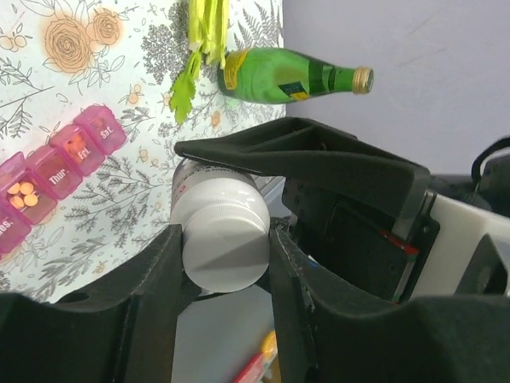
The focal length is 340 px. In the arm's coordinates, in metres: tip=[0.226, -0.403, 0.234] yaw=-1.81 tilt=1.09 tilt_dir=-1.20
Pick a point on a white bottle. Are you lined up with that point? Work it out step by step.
White bottle: at (220, 209)
Where the gripper would land if it went straight down: (15, 171)
Offset right in the image ≈ -0.003 m
Offset up in the image ≈ 0.014 m (measured parallel to the ground, though from here the point appears below the landing spot)
Image right, in the arm's axes = (cos(yaw), sin(yaw)) = (cos(-1.81), sin(-1.81)) = (-0.237, -0.972)
Image up, in the arm's axes = (-sin(yaw), cos(yaw)) = (0.972, -0.237)
Move = offset right × image right + offset up × image up = -0.003 × (-0.237, -0.972) + 0.014 × (0.972, -0.237) = (0.014, 0.000) m
Goal = tip + move = (0.226, -0.403) + (0.014, 0.000) = (0.240, -0.403) m
Length of the move = √(0.014² + 0.000²) = 0.014 m
Lined up (within 0.02 m)? 0.014 < 0.02, so yes
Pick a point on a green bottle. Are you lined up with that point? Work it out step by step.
Green bottle: at (258, 75)
Where the gripper would land if it went straight down: (15, 171)
Offset right in the image ≈ 0.261 m
Offset up in the image ≈ 0.066 m
Image right, in the arm's axes = (cos(yaw), sin(yaw)) = (cos(-1.81), sin(-1.81)) = (-0.237, -0.972)
Image up, in the arm's axes = (-sin(yaw), cos(yaw)) = (0.972, -0.237)
Move = offset right × image right + offset up × image up = 0.261 × (-0.237, -0.972) + 0.066 × (0.972, -0.237) = (0.002, -0.269) m
Goal = tip + move = (0.226, -0.403) + (0.002, -0.269) = (0.228, -0.672) m
Length of the move = √(0.002² + (-0.269)²) = 0.269 m
Lined up (within 0.02 m)? 0.269 ≥ 0.02, so no
